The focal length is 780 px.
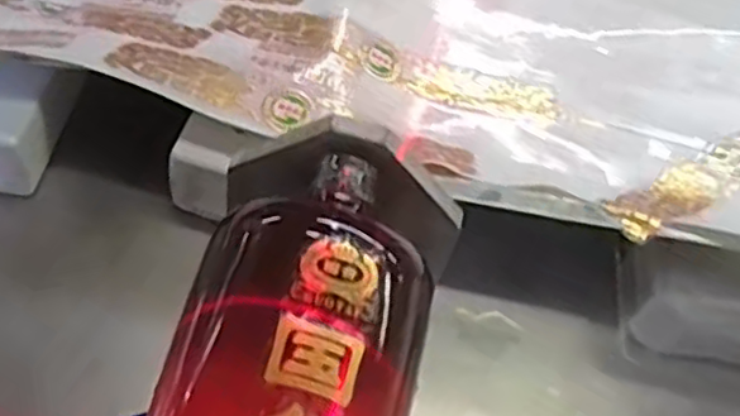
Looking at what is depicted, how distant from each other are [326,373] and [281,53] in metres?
0.209

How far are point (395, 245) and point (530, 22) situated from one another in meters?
0.228

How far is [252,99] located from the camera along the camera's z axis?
0.376m

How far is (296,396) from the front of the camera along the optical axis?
0.765 ft

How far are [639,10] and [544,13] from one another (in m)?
0.055

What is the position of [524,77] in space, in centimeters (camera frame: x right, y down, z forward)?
(8.2, -7.2, 43.7)

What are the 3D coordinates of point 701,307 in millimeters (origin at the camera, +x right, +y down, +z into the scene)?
(147, 44, 380)

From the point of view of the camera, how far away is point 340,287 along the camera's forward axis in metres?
0.246

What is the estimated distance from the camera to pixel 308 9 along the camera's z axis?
1.415ft

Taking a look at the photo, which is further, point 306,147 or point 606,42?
point 606,42

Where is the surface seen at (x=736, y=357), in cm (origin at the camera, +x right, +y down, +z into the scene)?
(16.3, 6.7, 38.4)

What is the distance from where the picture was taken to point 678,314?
0.381 m

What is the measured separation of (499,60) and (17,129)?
10.19 inches

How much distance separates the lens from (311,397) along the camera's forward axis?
0.767 ft

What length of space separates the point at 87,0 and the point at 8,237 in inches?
5.48

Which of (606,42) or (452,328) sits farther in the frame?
(606,42)

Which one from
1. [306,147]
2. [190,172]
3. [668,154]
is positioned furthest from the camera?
[668,154]

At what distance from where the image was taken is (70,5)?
0.411m

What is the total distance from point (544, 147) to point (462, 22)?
0.296 feet

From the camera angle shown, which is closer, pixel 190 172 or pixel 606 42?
pixel 190 172

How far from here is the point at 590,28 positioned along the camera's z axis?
1.528 feet

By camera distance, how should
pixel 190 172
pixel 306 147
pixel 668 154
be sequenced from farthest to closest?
1. pixel 668 154
2. pixel 190 172
3. pixel 306 147

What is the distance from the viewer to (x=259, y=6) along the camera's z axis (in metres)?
0.426
